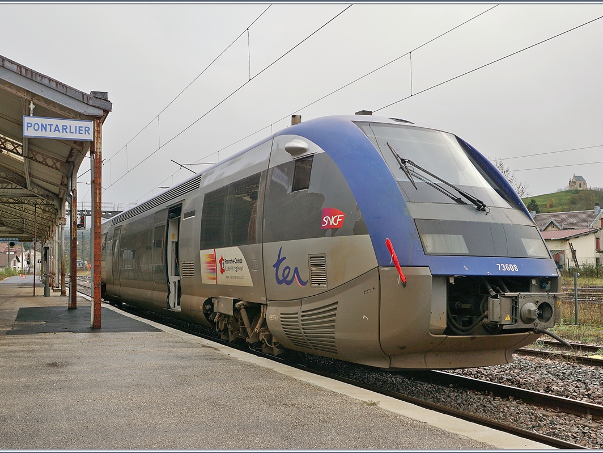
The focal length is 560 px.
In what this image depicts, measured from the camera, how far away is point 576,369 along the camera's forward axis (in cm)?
798

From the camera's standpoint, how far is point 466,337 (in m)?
5.90

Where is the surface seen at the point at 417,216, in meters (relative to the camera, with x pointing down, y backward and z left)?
(-0.10, -5.89, -1.23)

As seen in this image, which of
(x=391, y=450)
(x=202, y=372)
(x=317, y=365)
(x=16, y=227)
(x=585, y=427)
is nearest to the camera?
(x=391, y=450)

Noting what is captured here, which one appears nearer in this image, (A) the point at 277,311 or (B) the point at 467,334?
(B) the point at 467,334

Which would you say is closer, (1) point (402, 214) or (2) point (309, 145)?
(1) point (402, 214)

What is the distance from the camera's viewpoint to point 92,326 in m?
12.4

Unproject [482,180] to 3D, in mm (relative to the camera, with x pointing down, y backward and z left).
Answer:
(-579, -6951, -2270)

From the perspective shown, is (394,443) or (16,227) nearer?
(394,443)

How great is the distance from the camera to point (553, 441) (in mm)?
4595

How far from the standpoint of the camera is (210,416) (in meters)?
4.91

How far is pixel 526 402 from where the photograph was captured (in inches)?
250

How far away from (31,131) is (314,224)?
7.46m

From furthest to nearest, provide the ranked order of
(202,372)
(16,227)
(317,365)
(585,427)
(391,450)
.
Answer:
(16,227), (317,365), (202,372), (585,427), (391,450)

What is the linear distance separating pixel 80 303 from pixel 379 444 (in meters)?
19.6

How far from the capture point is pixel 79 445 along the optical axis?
4202 millimetres

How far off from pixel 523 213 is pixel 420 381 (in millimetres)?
2510

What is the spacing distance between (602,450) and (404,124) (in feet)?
14.5

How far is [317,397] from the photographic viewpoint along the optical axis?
5560 mm

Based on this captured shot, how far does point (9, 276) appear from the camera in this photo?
257ft

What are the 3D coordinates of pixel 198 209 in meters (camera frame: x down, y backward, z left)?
(-0.32, -10.87, 2.00)

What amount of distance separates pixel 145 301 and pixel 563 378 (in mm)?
10564

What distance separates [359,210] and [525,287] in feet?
6.92
